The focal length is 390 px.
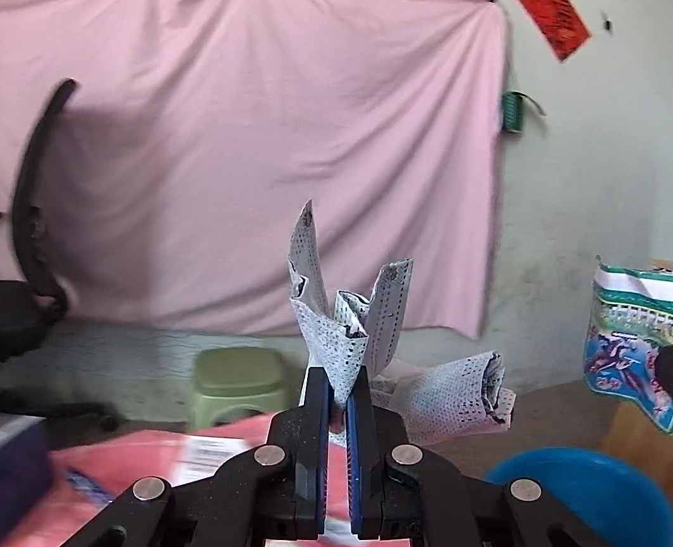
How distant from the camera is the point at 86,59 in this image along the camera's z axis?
0.764 meters

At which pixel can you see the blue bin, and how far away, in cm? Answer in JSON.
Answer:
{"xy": [582, 492], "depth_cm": 38.3}

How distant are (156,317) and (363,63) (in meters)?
0.897

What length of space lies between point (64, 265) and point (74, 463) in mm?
783

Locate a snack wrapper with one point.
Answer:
[639,332]

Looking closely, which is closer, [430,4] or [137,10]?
[137,10]

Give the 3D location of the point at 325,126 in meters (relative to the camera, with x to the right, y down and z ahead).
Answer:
(-0.028, -0.392, 0.982)

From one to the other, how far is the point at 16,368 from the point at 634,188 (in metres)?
2.517

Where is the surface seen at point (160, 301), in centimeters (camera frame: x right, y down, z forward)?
(-47.1, 7.5, 96.2)

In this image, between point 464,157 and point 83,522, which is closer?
point 83,522

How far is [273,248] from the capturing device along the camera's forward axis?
1.005 meters

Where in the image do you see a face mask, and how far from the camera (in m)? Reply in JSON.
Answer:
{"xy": [347, 332], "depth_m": 0.112}

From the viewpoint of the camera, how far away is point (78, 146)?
32.26 inches

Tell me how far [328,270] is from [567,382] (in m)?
1.238

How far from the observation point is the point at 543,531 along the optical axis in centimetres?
5.2

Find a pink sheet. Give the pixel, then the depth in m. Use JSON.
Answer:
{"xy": [216, 149], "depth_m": 0.924}

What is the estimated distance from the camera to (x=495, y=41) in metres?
0.982

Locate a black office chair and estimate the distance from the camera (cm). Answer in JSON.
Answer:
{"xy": [7, 288], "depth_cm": 72.0}

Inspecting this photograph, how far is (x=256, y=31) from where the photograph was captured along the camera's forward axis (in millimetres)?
878

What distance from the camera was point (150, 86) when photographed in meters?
0.837

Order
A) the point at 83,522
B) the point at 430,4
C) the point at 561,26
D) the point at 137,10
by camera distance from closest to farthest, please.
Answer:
the point at 83,522
the point at 137,10
the point at 430,4
the point at 561,26

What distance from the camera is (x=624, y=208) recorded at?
4.400 ft

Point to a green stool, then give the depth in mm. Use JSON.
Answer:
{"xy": [238, 377], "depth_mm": 882}
